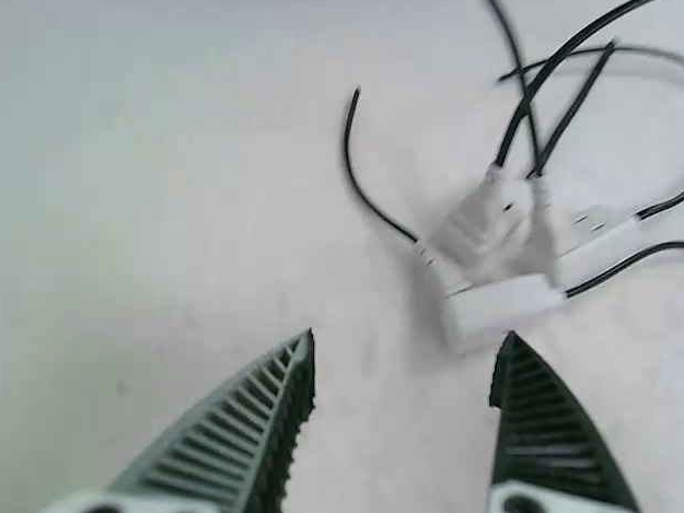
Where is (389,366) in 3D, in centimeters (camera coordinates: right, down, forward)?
(2.2, 5.2, 23.2)

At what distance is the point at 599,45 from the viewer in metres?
0.277

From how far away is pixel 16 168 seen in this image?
31.1 centimetres

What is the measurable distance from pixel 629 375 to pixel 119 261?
258 millimetres

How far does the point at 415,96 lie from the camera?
28.6 cm

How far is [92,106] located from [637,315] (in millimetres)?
333

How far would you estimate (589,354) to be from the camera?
221 mm

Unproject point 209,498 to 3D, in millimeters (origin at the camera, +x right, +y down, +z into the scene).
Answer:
(-21, 39, 80)

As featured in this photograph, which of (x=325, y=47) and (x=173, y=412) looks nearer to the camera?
(x=173, y=412)

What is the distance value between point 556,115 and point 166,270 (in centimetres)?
22.5

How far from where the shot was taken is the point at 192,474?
0.084 m

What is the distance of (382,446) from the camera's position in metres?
0.220

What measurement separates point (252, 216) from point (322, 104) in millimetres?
81

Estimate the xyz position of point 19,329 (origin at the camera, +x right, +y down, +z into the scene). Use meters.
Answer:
(-0.170, 0.039, 0.261)

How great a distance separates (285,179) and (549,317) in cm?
15.5

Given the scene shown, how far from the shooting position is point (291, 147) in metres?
0.287

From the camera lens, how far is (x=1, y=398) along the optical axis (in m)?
0.247

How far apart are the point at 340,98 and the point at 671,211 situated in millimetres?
184

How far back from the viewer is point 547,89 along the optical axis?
0.273 m
